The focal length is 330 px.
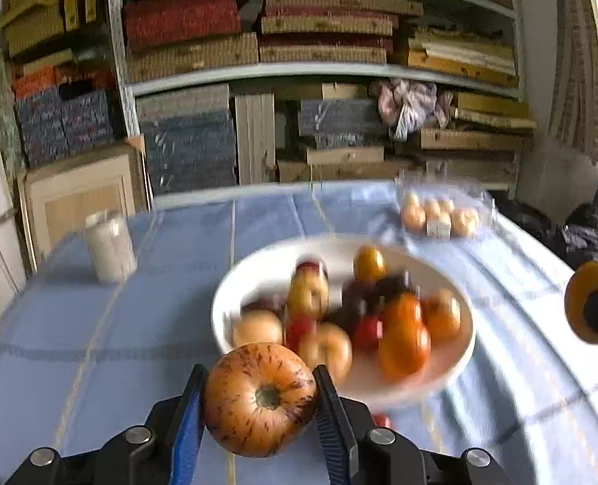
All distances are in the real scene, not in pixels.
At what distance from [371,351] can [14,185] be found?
64.65 inches

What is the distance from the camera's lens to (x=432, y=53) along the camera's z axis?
118.0 centimetres

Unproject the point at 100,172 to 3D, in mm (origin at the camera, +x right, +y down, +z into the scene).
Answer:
(-793, -313, 1151)

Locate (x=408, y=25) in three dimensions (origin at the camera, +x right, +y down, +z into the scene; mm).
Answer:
(549, -1057, 1274)

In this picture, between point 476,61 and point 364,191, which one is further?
point 476,61

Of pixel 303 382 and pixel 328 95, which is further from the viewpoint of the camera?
pixel 328 95

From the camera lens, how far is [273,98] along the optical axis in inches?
51.03

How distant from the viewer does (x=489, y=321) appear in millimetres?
322

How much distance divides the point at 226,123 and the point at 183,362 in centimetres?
119.6

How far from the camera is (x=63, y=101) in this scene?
1.119 metres

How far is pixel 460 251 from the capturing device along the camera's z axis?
0.464 m

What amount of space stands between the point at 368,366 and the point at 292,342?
69mm

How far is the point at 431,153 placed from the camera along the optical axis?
1363mm

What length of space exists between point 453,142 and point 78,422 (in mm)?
1516

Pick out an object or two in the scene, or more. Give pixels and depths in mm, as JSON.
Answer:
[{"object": "speckled orange-red apple", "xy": [259, 399], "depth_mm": 94}, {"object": "white bowl", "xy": [453, 361], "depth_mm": 242}]

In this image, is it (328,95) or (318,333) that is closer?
(318,333)

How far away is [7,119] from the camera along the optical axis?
1.009 metres

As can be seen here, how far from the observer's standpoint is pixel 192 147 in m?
1.302
